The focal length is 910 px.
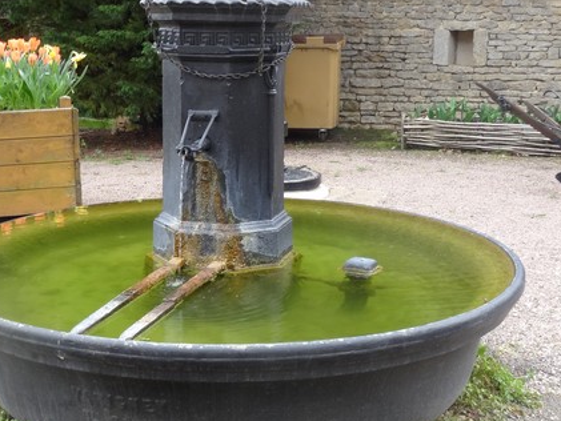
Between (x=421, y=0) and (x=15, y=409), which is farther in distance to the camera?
(x=421, y=0)

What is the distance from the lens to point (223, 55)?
4.13 m

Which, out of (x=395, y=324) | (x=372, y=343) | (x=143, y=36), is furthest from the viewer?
(x=143, y=36)

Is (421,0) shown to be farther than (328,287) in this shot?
Yes

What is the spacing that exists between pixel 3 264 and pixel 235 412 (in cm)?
177

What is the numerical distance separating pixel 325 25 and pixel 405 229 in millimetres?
9447

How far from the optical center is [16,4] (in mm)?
11752

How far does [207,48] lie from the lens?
4131mm

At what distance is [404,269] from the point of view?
14.8 ft

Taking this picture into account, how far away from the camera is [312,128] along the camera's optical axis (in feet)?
44.2

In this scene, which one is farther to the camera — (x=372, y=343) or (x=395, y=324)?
(x=395, y=324)

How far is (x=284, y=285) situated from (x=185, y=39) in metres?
1.21

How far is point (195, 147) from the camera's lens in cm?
416

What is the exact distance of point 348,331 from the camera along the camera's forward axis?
3.60 meters

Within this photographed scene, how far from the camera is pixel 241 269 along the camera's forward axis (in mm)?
4314

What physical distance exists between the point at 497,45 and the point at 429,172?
3593 mm

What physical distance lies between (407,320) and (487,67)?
10.7 m

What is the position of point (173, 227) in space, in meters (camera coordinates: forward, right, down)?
(4.36, -0.51, 0.08)

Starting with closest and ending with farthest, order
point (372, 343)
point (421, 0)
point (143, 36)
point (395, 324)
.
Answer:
point (372, 343)
point (395, 324)
point (143, 36)
point (421, 0)

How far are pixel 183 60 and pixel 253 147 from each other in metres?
0.52

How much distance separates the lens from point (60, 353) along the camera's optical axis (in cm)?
310

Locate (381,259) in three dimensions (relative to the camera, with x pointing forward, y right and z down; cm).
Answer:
(469, 52, 25)

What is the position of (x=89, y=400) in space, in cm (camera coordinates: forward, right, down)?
(329, -69, 69)
